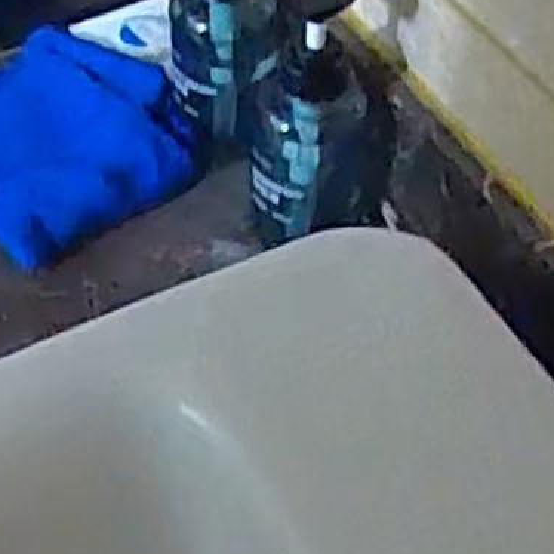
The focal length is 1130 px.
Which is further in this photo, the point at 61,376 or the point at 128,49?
the point at 128,49

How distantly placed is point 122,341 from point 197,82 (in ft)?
0.791

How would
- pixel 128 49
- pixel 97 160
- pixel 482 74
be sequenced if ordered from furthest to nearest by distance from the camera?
pixel 128 49 → pixel 97 160 → pixel 482 74

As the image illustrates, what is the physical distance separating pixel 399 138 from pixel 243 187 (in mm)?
103

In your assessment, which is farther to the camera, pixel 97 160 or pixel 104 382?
pixel 97 160

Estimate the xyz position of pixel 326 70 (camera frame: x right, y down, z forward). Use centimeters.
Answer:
(2.5, -10.6, 57.9)

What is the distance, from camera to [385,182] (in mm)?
637

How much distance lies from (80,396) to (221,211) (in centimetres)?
20.5

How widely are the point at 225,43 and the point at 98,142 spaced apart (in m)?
0.095

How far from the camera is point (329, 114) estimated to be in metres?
0.594

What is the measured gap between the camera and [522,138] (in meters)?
0.538

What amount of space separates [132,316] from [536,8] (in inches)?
8.89

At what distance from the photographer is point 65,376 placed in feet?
1.596

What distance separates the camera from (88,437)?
1.582 ft

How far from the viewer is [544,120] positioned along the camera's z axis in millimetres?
525

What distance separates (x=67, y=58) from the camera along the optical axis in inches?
29.66

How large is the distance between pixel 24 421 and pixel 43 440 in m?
0.012

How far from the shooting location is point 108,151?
2.162 ft

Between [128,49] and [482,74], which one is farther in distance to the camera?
[128,49]

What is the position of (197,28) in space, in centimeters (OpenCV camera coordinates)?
(-4.6, -14.4, 65.5)

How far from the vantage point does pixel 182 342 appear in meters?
0.491

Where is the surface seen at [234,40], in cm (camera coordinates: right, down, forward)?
(-2.5, -13.8, 66.0)

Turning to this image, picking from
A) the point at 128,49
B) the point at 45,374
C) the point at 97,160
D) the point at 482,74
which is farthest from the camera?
the point at 128,49
